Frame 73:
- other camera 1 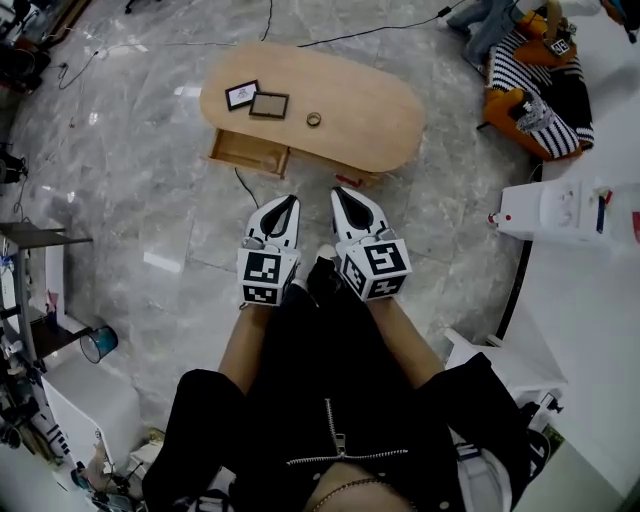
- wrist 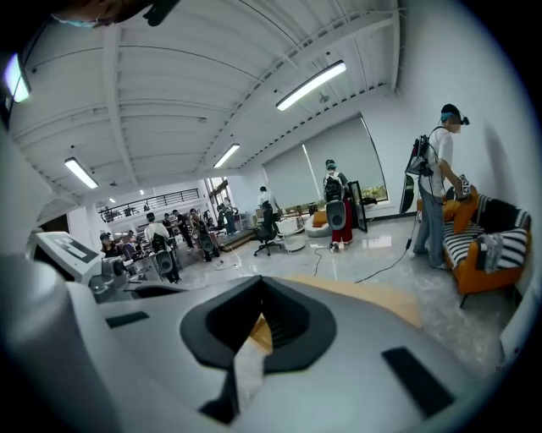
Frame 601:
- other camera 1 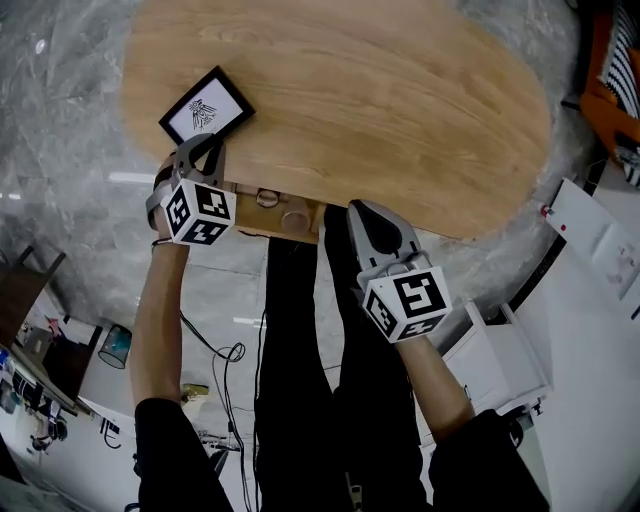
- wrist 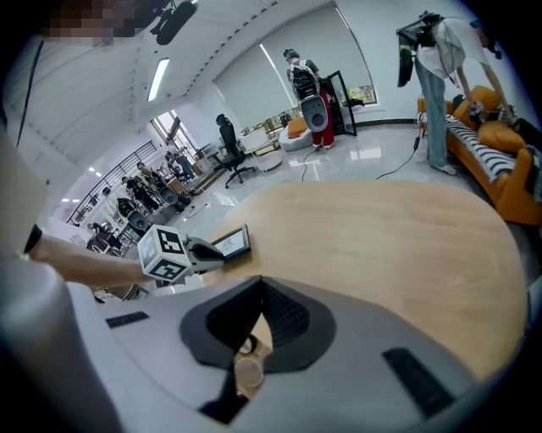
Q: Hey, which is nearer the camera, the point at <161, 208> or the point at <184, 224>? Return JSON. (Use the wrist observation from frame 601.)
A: {"estimate": "point at <184, 224>"}
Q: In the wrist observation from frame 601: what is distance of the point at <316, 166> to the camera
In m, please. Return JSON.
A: {"estimate_m": 1.4}
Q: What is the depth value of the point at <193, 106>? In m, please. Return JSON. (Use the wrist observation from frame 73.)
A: {"estimate_m": 1.4}
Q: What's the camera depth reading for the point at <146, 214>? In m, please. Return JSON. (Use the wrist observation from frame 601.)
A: {"estimate_m": 2.9}
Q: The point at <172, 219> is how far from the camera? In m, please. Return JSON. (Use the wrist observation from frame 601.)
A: {"estimate_m": 2.8}
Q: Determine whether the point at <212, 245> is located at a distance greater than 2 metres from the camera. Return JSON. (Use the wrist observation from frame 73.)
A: {"estimate": true}
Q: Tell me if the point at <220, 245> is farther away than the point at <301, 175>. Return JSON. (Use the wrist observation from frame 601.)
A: {"estimate": false}
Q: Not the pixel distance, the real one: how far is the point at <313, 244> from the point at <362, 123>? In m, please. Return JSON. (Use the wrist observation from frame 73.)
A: {"estimate_m": 3.1}
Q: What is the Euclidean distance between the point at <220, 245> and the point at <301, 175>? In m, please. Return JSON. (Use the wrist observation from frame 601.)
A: {"estimate_m": 1.3}
